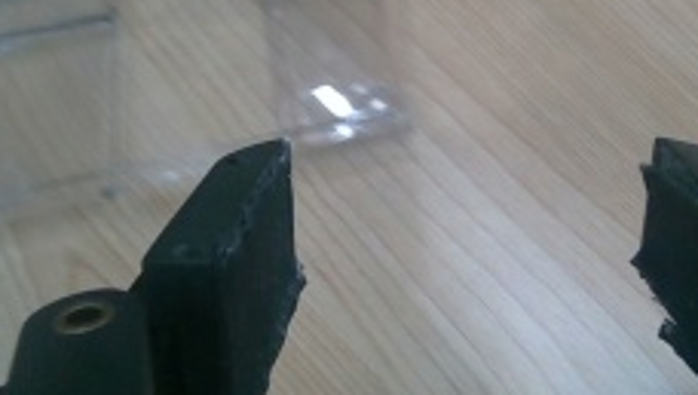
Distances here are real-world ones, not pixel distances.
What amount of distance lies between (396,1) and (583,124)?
0.273 feet

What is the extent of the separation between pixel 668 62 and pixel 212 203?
0.188 m

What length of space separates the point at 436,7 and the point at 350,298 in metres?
0.112

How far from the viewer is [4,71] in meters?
0.253

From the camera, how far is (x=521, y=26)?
23.0 centimetres

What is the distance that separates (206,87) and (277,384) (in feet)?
0.349

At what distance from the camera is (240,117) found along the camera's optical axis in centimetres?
22.9

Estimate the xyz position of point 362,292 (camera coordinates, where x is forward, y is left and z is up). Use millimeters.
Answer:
(196, -5, -27)

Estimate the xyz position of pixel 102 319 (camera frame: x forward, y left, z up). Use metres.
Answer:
(0.070, 0.024, -0.012)

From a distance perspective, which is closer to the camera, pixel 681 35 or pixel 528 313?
pixel 528 313

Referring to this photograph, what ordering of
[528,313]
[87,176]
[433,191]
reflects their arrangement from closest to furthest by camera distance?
[528,313], [433,191], [87,176]

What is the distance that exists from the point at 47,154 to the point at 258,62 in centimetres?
7.7

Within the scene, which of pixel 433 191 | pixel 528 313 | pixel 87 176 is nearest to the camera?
pixel 528 313

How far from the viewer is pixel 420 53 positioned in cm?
23.1

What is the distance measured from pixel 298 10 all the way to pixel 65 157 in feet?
0.313

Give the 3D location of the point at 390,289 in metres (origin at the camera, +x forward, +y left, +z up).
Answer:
(0.195, -0.013, -0.026)

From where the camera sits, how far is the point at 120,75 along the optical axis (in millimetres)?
245

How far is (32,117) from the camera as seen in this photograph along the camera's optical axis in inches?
9.51

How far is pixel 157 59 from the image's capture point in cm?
24.6

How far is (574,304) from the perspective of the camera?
0.186 m

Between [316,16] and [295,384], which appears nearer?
[295,384]

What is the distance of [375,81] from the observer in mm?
228

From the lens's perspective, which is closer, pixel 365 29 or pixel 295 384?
pixel 295 384
